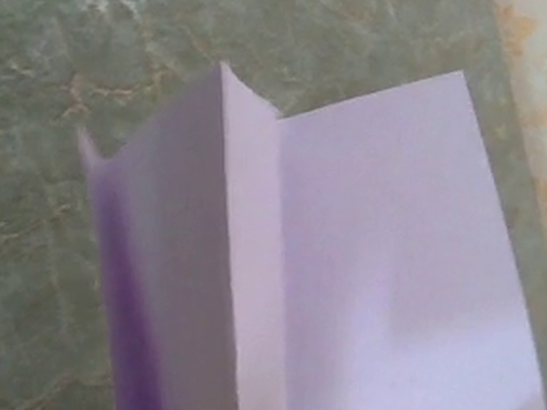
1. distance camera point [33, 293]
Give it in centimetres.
16.2
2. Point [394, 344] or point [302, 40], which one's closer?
point [394, 344]
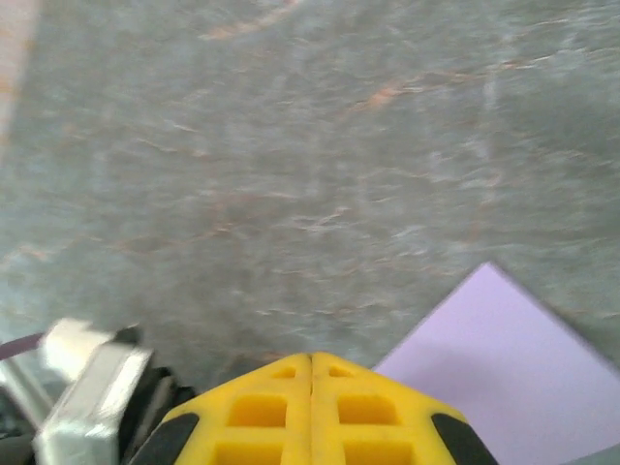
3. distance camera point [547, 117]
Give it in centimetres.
18.4
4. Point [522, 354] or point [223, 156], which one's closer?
point [522, 354]
